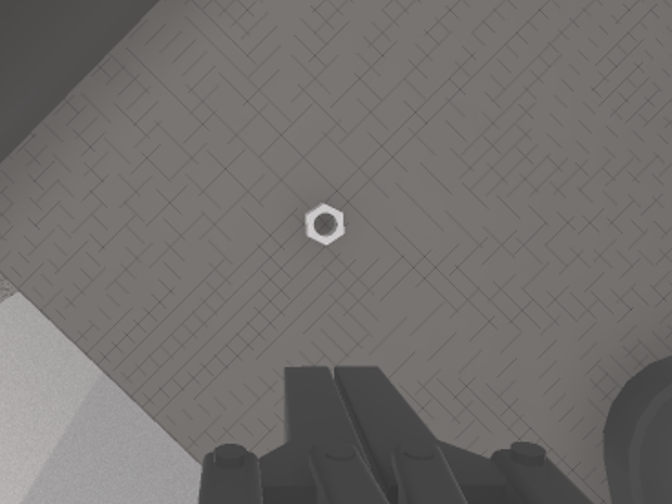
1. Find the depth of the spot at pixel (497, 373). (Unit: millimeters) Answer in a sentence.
The spot at pixel (497, 373) lies at roughly 392mm from the camera.
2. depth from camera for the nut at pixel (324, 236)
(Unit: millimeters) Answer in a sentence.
Measured from the camera, the nut at pixel (324, 236) is 356mm away.
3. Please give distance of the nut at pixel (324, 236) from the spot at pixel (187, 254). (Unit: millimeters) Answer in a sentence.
The real-world distance between the nut at pixel (324, 236) and the spot at pixel (187, 254) is approximately 75mm.
